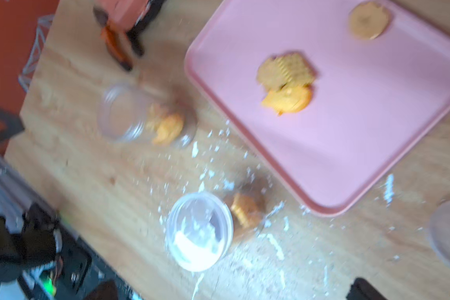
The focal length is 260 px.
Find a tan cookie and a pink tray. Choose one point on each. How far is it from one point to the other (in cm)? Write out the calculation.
Tan cookie: pixel (371, 16), depth: about 30.1 cm
Pink tray: pixel (391, 82), depth: about 29.5 cm
Difference across the image: about 7.4 cm
Depth difference = 30.1 - 29.5 = 0.6 cm
Straight-line distance = sqrt(difference across the image^2 + depth difference^2) = sqrt(7.4^2 + 0.6^2) = 7.4 cm
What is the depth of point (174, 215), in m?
0.26
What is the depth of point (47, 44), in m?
0.60
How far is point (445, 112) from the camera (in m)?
0.27
